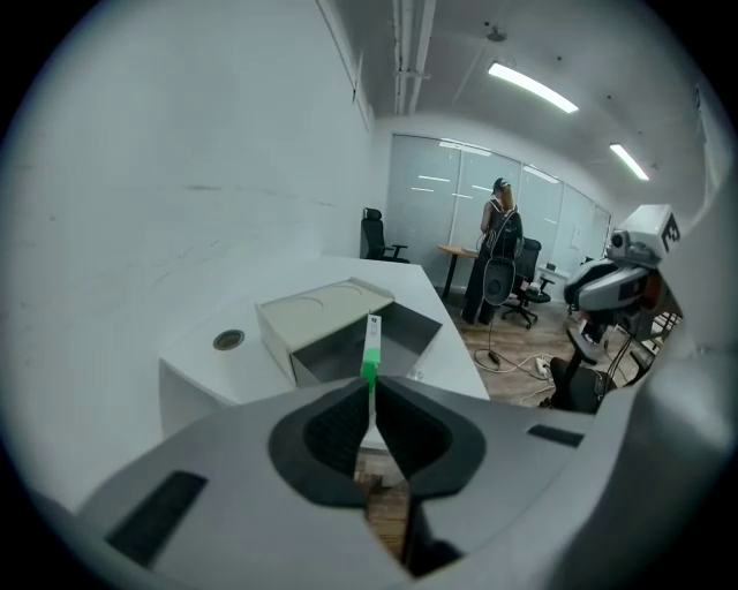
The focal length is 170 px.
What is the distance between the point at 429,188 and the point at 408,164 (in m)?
0.458

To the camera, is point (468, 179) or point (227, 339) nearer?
point (227, 339)

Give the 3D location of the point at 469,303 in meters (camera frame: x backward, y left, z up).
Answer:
(-1.786, -1.105, -0.110)

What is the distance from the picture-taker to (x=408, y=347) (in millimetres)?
302

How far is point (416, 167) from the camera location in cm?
210.4

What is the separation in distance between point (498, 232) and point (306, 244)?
1545mm

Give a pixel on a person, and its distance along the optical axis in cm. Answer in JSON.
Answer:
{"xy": [498, 248], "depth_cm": 133.0}

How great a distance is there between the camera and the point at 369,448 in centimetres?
15.5

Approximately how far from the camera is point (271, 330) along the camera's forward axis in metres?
0.216

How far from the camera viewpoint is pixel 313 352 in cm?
21.7

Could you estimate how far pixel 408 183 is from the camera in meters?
2.210

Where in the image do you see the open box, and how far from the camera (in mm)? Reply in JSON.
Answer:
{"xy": [329, 358], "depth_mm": 249}

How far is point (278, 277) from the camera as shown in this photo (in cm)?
57.3

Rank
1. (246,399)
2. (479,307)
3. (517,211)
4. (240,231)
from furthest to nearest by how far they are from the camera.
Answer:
(479,307)
(517,211)
(240,231)
(246,399)

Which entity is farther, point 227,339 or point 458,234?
point 458,234

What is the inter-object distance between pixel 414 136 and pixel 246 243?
9.081 feet

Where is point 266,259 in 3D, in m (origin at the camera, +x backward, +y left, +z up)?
(-0.502, 0.332, 0.109)

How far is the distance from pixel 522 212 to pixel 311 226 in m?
3.142

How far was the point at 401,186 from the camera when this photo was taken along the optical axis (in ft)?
7.332
